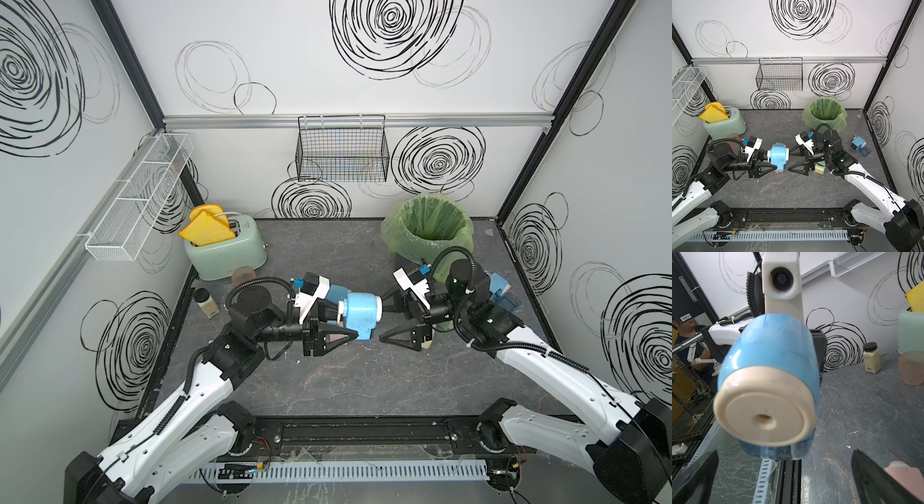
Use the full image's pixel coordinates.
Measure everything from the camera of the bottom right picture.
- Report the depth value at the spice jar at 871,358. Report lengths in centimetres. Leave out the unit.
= 51.5
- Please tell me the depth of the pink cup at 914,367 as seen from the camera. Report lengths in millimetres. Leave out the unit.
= 403
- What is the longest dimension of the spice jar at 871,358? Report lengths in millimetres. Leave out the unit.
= 115
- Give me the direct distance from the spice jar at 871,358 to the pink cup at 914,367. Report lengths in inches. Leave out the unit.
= 5.1
